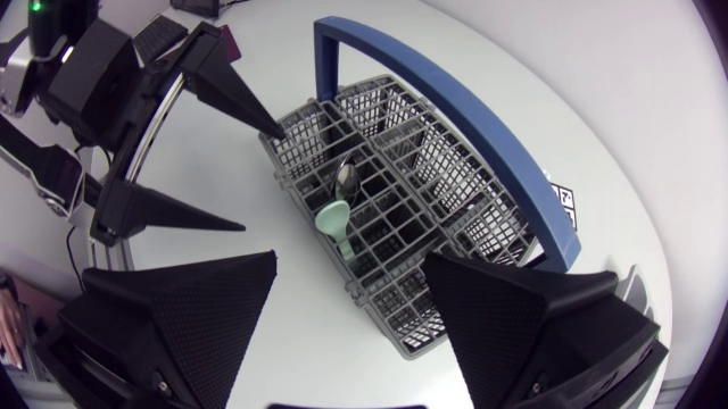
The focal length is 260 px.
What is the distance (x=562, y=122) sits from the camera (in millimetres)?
393

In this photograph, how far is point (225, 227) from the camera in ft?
0.479

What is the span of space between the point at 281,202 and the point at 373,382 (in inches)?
9.40

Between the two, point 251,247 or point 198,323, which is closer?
point 198,323

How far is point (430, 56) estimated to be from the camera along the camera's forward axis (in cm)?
46.1

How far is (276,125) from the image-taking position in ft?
0.542

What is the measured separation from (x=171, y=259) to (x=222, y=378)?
305 millimetres

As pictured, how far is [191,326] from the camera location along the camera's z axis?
0.046 m

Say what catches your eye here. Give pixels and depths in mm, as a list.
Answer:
- blue handle (455, 103): 97 mm

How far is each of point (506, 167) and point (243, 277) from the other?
10.1cm

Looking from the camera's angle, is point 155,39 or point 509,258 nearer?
point 509,258

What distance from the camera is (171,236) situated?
29.0cm

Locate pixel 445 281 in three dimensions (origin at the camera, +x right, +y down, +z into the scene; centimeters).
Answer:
(3.2, 3.2, 8.4)

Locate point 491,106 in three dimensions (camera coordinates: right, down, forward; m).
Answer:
(0.248, -0.153, 0.399)

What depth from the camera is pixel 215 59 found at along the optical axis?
12.8 centimetres

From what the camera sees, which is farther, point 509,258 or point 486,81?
point 486,81

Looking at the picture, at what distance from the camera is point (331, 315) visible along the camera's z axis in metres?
0.255

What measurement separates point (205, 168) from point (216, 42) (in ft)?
0.843
